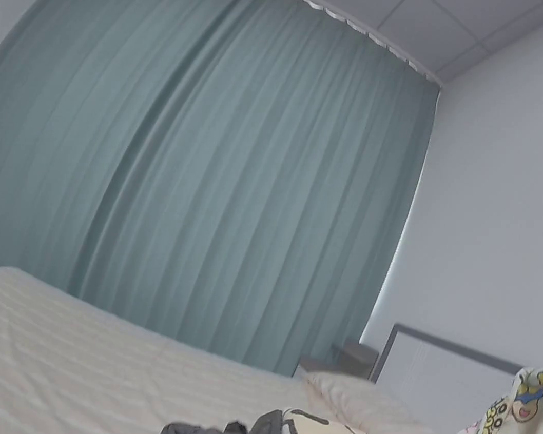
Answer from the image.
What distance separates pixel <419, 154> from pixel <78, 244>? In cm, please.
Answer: My estimate is 237.6 cm.
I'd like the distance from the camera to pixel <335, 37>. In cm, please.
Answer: About 189.2 cm from the camera.
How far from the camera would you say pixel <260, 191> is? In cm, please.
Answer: Looks like 157.8 cm.
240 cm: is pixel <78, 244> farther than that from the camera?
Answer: No.
